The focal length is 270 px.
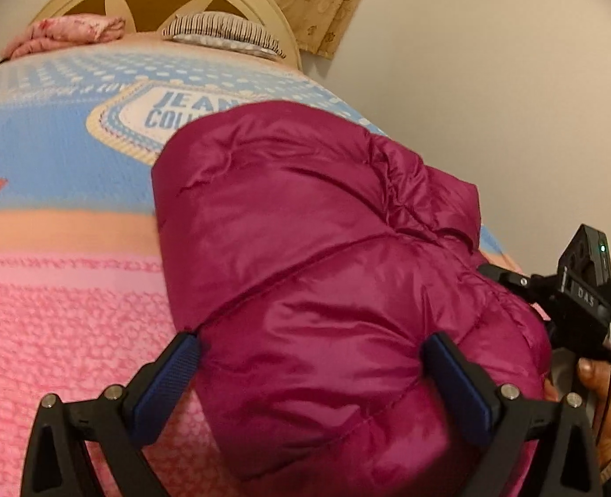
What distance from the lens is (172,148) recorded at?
0.471 ft

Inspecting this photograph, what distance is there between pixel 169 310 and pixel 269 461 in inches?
3.49

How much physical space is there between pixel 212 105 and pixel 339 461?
0.457 m

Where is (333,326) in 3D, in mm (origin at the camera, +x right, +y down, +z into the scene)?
(10, 29, 98)

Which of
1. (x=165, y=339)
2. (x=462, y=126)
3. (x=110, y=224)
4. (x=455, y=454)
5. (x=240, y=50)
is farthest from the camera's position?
(x=462, y=126)

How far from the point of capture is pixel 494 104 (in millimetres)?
969

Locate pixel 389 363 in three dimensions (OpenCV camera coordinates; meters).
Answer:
(0.032, 0.044, 0.093)

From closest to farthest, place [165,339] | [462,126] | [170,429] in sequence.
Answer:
1. [170,429]
2. [165,339]
3. [462,126]

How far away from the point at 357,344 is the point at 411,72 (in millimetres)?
1862

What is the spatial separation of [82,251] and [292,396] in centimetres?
14.5

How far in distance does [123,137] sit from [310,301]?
0.284 metres

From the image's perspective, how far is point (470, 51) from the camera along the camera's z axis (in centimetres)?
98.9

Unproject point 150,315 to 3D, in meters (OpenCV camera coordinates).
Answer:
(-0.079, 0.034, 0.119)

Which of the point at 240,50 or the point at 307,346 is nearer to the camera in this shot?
the point at 307,346

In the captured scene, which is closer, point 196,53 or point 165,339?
point 165,339

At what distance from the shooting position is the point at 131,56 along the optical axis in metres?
0.498

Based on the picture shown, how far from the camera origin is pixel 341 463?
0.072 metres

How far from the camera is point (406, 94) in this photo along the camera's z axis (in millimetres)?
1457

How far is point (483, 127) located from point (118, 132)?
1.472 meters

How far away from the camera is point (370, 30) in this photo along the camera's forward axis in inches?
54.67

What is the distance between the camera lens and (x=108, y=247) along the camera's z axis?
13.3 centimetres

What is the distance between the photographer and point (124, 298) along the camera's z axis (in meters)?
0.118

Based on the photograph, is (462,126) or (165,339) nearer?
(165,339)
